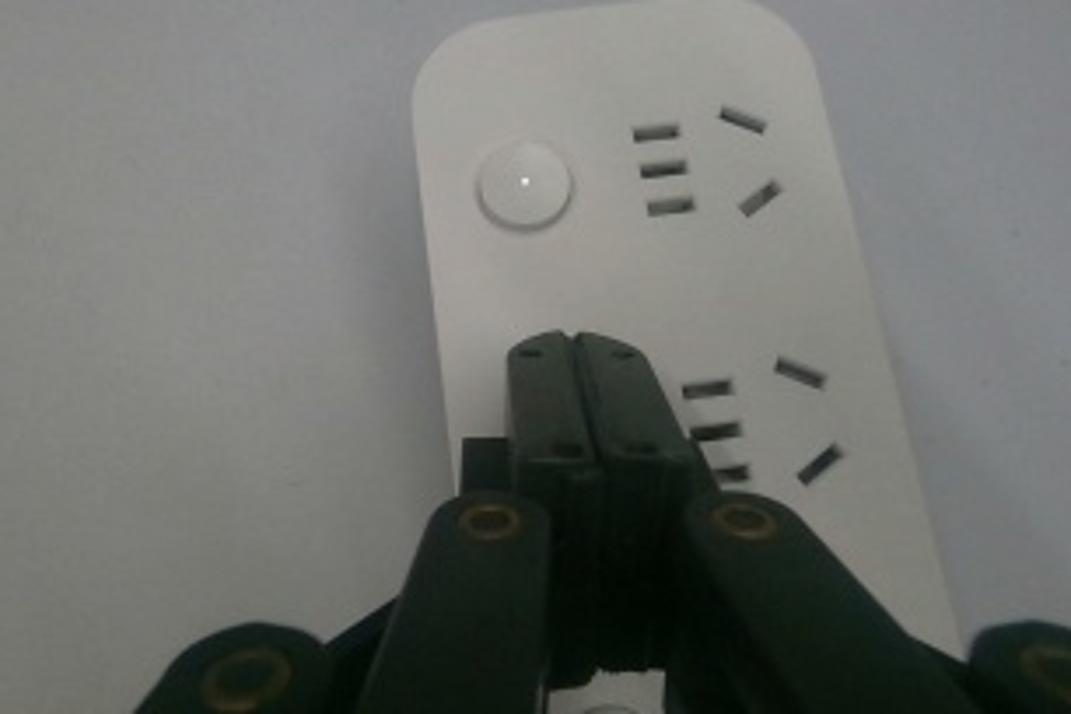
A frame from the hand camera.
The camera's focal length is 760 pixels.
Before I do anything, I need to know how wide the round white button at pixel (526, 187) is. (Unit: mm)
15 millimetres
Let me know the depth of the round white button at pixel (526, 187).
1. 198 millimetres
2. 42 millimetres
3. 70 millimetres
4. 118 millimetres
4
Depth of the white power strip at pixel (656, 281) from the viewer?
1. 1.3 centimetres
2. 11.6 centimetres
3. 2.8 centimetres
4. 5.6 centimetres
2
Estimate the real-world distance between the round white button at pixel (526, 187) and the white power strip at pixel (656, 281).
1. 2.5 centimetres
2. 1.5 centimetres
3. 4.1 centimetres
1
